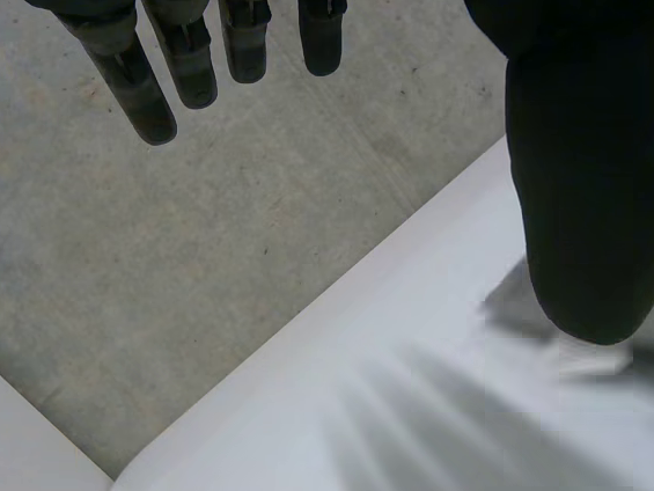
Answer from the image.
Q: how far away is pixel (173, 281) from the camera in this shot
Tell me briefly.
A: Maybe 62.8cm.
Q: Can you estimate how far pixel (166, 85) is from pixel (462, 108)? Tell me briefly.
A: Somewhere around 43.4cm.
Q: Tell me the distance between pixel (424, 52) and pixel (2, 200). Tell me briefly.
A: About 61.3cm.
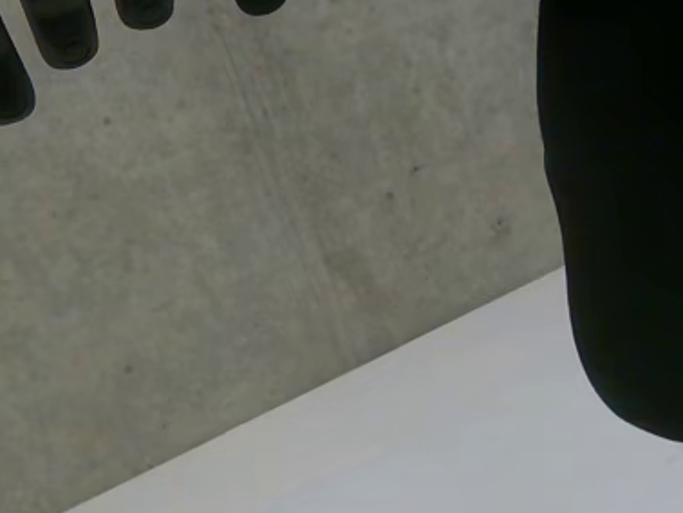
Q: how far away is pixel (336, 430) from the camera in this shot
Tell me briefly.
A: Maybe 62.0cm.
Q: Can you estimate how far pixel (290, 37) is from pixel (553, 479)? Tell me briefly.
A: Somewhere around 45.2cm.
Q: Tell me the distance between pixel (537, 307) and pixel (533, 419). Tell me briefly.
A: About 21.1cm.
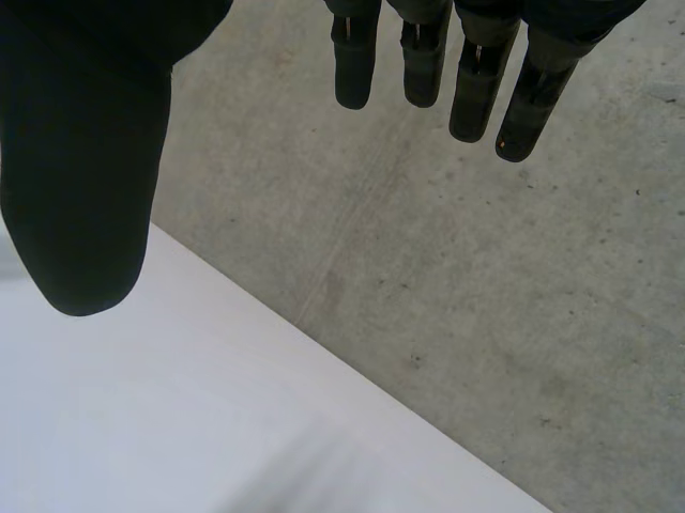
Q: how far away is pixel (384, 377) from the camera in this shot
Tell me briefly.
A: Maybe 69.4cm.
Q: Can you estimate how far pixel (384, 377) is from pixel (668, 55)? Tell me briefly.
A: Somewhere around 59.7cm.
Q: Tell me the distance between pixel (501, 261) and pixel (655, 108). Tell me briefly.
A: About 27.5cm.
